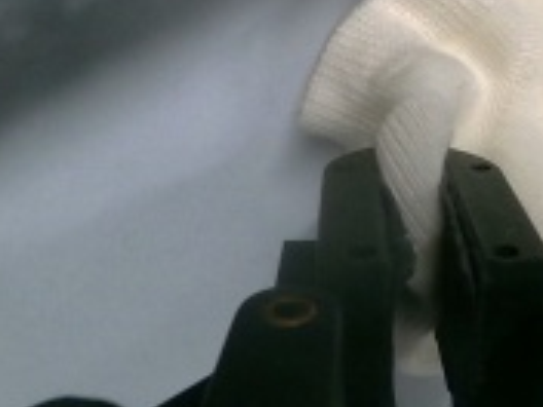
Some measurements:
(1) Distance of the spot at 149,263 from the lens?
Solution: Around 11.1 centimeters
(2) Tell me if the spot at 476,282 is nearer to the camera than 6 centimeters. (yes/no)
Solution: No
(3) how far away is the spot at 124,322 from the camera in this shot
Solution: Around 10.9 centimeters
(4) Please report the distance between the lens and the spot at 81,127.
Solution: Around 11.4 centimeters
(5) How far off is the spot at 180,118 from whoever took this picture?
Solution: Around 11.6 centimeters
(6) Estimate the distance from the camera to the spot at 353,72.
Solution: Around 9.6 centimeters
